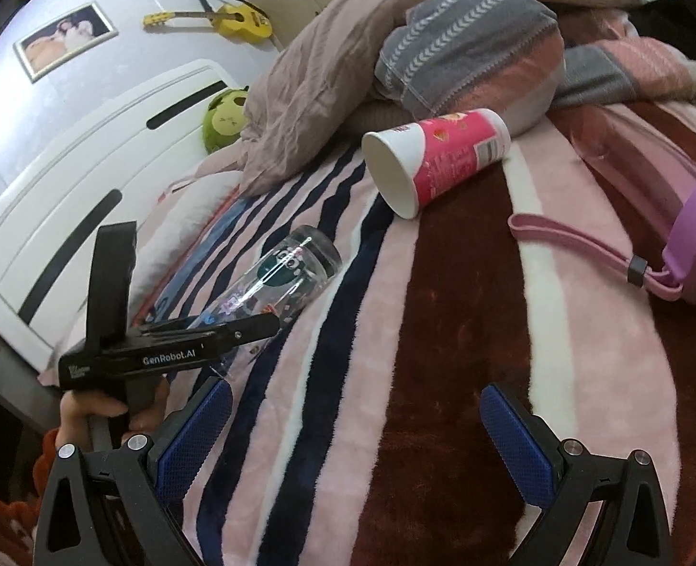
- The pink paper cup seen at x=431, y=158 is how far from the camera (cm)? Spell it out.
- Twenty centimetres.
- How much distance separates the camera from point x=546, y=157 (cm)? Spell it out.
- Twenty-one centimetres.
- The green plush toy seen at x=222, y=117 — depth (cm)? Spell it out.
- Ninety-eight centimetres.
